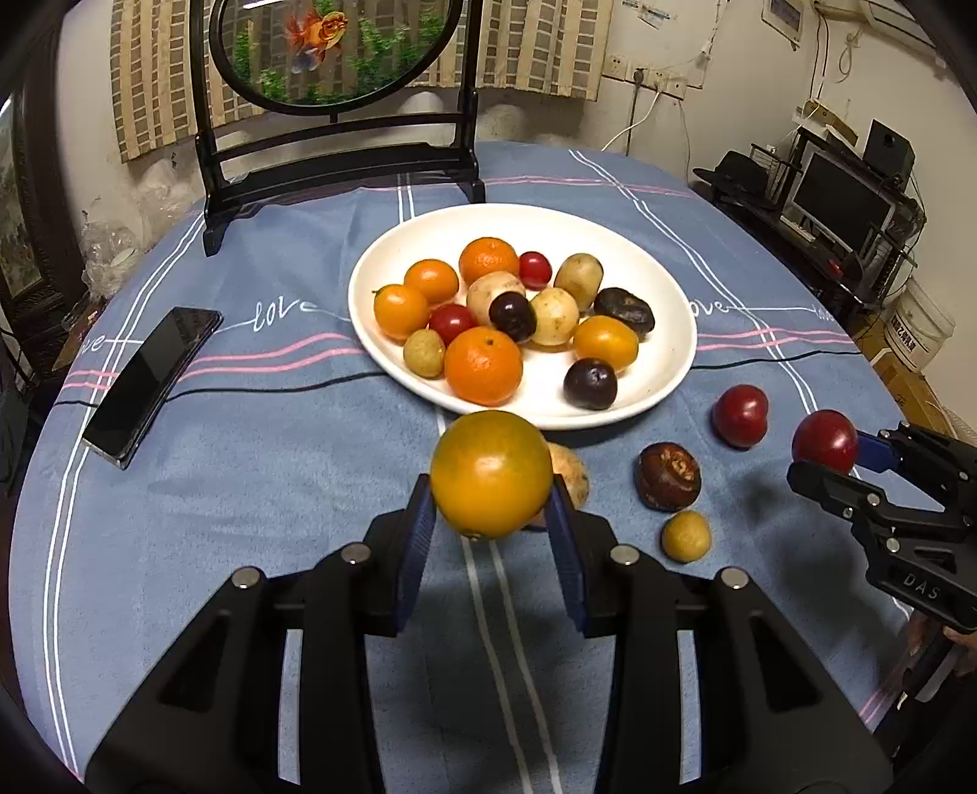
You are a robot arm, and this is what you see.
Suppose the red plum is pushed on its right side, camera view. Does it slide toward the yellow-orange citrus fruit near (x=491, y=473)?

yes

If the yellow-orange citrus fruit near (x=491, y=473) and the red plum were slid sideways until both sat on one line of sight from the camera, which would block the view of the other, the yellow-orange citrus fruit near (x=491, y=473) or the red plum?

the yellow-orange citrus fruit

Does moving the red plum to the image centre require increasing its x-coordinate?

no

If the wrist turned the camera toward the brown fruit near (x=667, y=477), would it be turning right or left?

right

